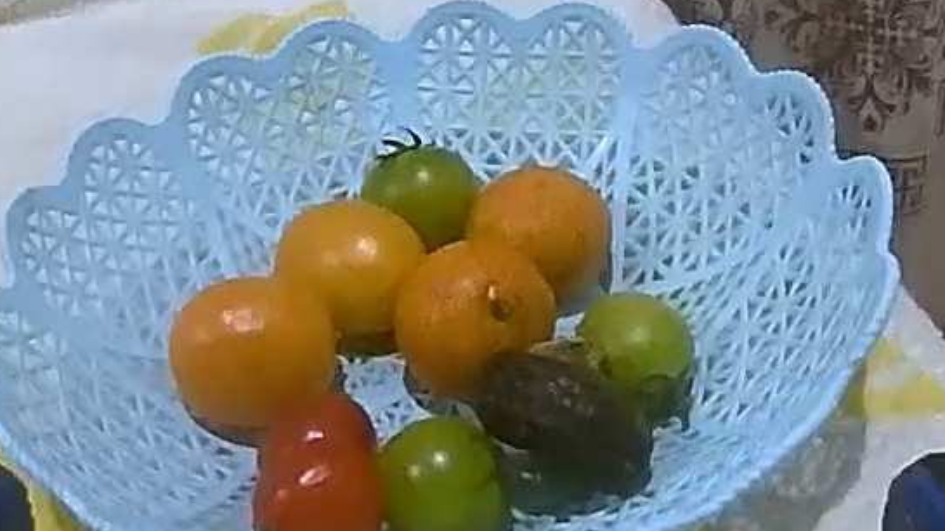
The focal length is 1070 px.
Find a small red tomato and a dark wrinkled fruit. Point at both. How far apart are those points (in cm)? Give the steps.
Small red tomato: pixel (319, 502), depth: about 20.2 cm
Dark wrinkled fruit: pixel (550, 408), depth: about 21.5 cm
Offset across the image: about 4.9 cm
Depth offset = 21.5 - 20.2 = 1.3 cm
Distance = sqrt(offset across the image^2 + depth offset^2) = sqrt(4.9^2 + 1.3^2) = 5.1 cm
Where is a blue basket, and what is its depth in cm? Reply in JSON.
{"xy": [742, 219], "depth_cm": 27.7}
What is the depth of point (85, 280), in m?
0.269
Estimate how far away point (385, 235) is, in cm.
27.3
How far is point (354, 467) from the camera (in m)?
0.210
